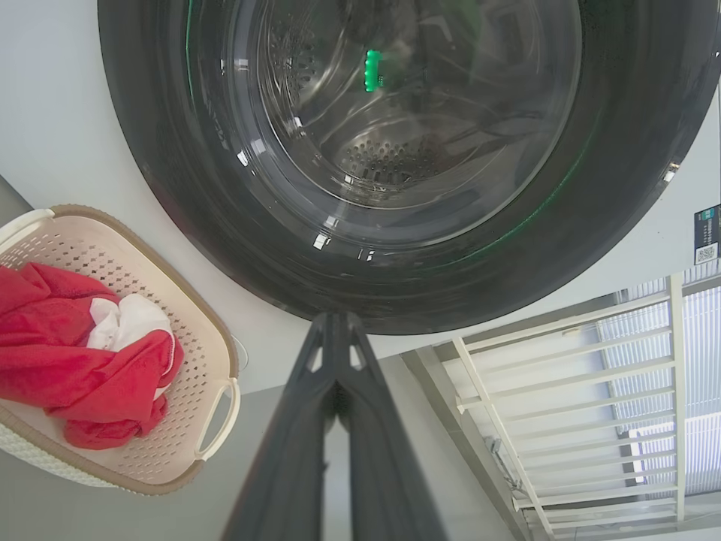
Is the spot at pixel <321, 294> nearer than 20 cm to the camera or not? Reply YES or NO.
Answer:
NO
Is the spot at pixel <245, 292> nearer than 60 cm to the camera or not? Reply YES or NO.
Answer:
YES
Is the spot at pixel <481, 145> nearer than 20 cm to the camera or not? Reply YES or NO.
Answer:
NO
Is the spot at pixel <13, 336> nearer than 60 cm to the camera or not? Reply YES or NO.
Answer:
YES
Is the spot at pixel <496, 46> nearer than 15 cm to the camera or not? Reply YES or NO.
Answer:
NO
